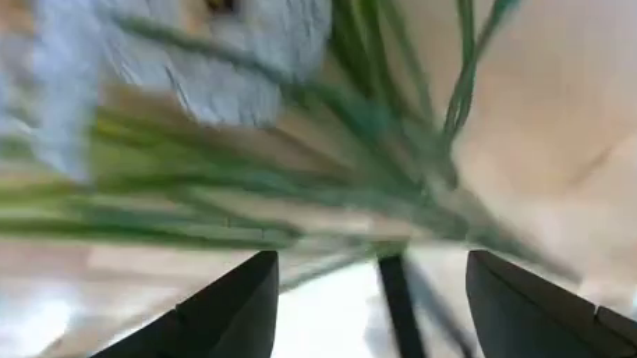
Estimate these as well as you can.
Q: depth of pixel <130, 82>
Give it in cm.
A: I'd say 10.3 centimeters.
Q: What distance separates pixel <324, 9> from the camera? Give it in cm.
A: The camera is 9.2 centimeters from pixel <324, 9>.
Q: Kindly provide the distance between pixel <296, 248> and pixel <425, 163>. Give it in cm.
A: About 6.1 centimeters apart.
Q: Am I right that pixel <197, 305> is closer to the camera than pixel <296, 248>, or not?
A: yes
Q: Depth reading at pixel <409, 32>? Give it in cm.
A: I'd say 10.3 centimeters.
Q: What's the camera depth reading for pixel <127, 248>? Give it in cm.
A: That's 15.7 centimeters.
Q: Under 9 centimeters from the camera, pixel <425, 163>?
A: no
